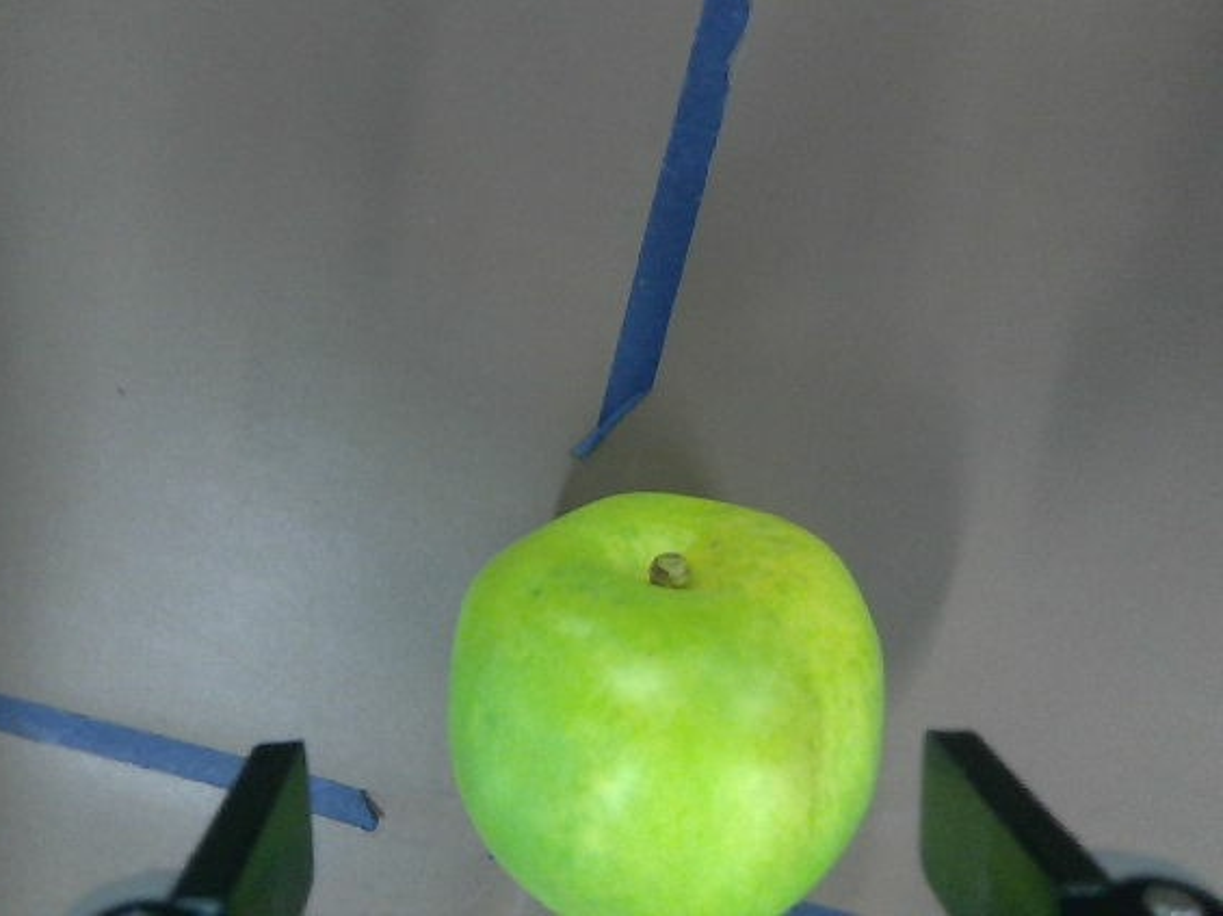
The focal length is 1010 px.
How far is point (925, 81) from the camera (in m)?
0.21
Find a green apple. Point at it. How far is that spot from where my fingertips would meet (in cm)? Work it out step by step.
Where the fingertips would meet: pixel (608, 758), depth: about 16.0 cm
Green apple: pixel (667, 720), depth: about 16.0 cm
Ahead = object depth - fingertip depth = 16.0 - 16.0 = 0.0 cm
Right of the fingertips: about 0.9 cm
Down from the fingertips: about -0.6 cm
Total distance = sqrt(ahead^2 + right^2 + down^2) = sqrt(0.0^2 + 0.9^2 + (-0.6)^2) = 1.1 cm
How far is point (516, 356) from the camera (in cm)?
22.5
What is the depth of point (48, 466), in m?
0.24
